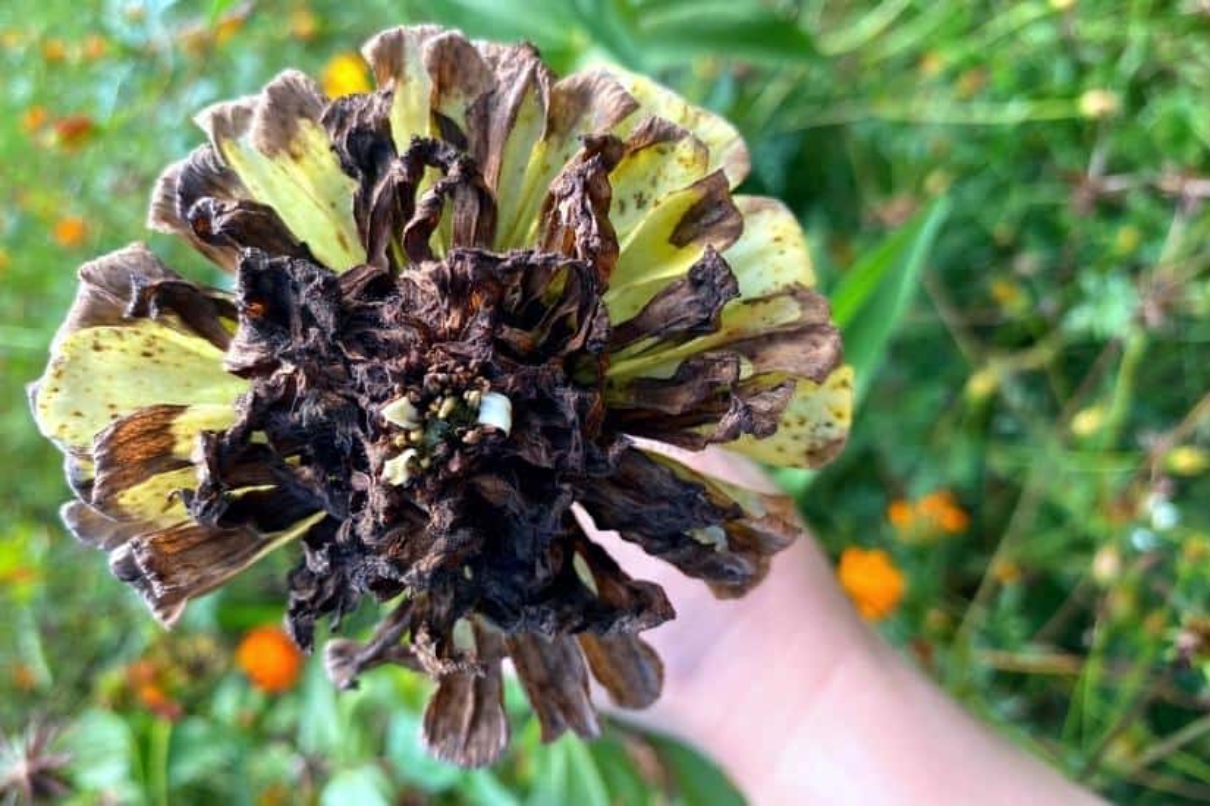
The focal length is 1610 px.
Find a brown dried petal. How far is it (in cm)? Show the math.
Position in the image: (470, 710)
Endpoints: (455, 762), (490, 629)
Size in the image = √((490 - 455)² + (762 - 629)²) = 138 px
Real size ≈ 1.5 cm
Depth = focal length × real size / size in the image = 1610 × 1.5 / 138 = 17.5 cm
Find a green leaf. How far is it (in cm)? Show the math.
Position in the image: (883, 290)
Endpoints: (858, 400), (942, 197)
Size in the image = √((942 - 858)² + (400 - 197)²) = 220 px
Real size ≈ 3.2 cm
Depth = focal length × real size / size in the image = 1610 × 3.2 / 220 = 23.4 cm
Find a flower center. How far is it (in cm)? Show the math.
Position in the image: (440, 422)
Endpoints: (383, 462), (496, 392)
Size in the image = √((496 - 383)² + (462 - 392)²) = 133 px
Real size ≈ 1.3 cm
Depth = focal length × real size / size in the image = 1610 × 1.3 / 133 = 15.7 cm
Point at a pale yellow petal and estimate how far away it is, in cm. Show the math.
Position in the image: (125, 378)
Endpoints: (34, 399), (222, 358)
Size in the image = √((222 - 34)² + (399 - 358)²) = 192 px
Real size ≈ 2.0 cm
Depth = focal length × real size / size in the image = 1610 × 2.0 / 192 = 16.8 cm
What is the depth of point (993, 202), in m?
0.31
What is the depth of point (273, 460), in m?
0.16
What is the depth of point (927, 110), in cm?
29.1
